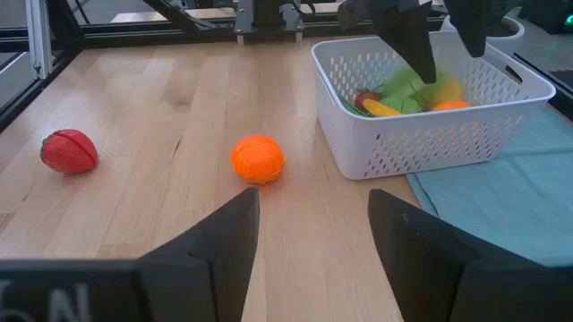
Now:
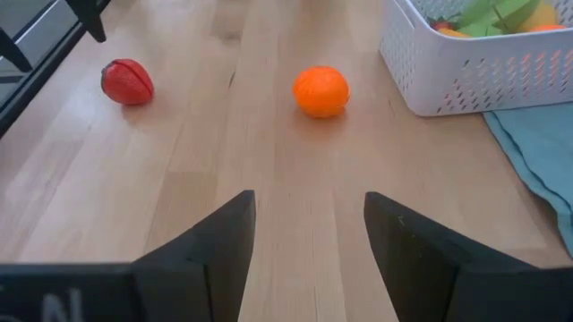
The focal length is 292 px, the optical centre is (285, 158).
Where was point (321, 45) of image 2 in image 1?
[266, 110]
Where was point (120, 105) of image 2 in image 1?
[61, 173]
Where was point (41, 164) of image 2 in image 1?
out of view
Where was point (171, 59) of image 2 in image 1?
[120, 125]
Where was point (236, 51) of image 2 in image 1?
[185, 116]
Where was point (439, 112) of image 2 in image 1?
[366, 176]
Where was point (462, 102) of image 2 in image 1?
[384, 167]
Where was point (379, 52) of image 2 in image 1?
[317, 117]
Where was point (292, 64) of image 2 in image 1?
[236, 130]
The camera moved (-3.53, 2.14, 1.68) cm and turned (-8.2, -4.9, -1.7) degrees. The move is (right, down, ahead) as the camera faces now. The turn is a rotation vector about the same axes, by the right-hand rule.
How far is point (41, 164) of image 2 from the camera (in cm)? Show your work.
Match in image 1: out of view, so can't triangulate
Depth ≈ 26.8 cm
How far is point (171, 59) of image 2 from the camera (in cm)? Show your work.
Match in image 1: (120, 125)
Lens distortion: small
Without the rotation = (120, 125) rotated by (8.2, 4.9, 1.7) degrees = (149, 80)
Disparity in x = 149 − 171 = -22 px
Pixels from centre = 149 − 285 = -136 px
Depth = (focal length × move right − pixels from centre × move ahead) ÷ disparity = (292 × (-3.53) − (-136) × 1.68) ÷ (-22) = (-1030.76 − (-228.48)) ÷ (-22) = -802.28 ÷ (-22) = 36.5 cm
